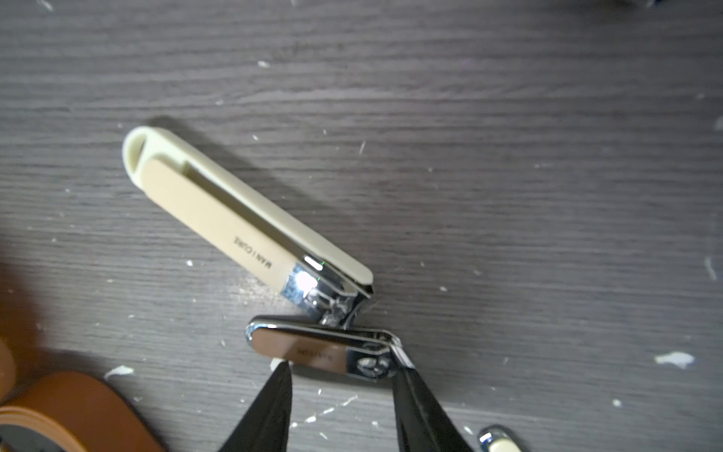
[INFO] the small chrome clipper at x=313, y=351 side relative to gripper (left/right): Left
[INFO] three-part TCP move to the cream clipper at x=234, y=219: Left by 35 millimetres, up by 56 millimetres, forward by 5 millimetres
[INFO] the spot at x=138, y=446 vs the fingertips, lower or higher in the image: Lower
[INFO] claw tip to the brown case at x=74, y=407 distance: 115 millimetres
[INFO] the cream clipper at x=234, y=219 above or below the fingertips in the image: Above
